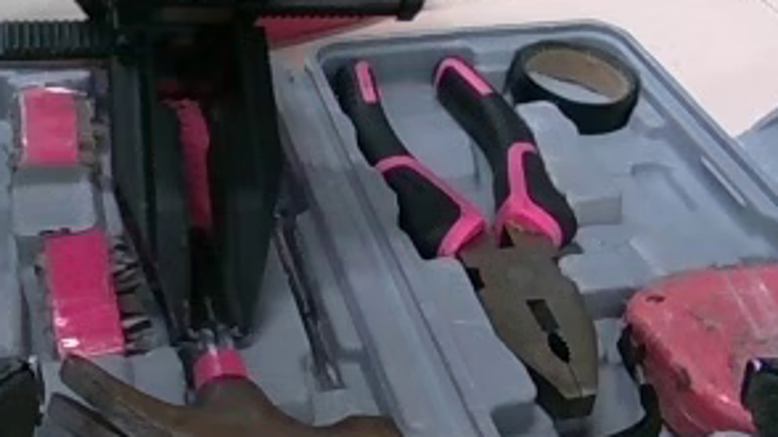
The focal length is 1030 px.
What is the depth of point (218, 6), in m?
0.232
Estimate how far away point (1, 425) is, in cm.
9.2
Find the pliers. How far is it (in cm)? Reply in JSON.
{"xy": [535, 311], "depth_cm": 26.1}
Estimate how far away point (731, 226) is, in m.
0.298
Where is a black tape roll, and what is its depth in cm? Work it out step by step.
Location: (583, 80)
Endpoints: (519, 56), (633, 111)
Apparent size = sqrt((633 - 519)**2 + (111 - 56)**2) = 127 px
Real size ~ 4.3 cm
Depth = focal length * real size / apparent size = 1030 * 4.3 / 127 = 34.9 cm
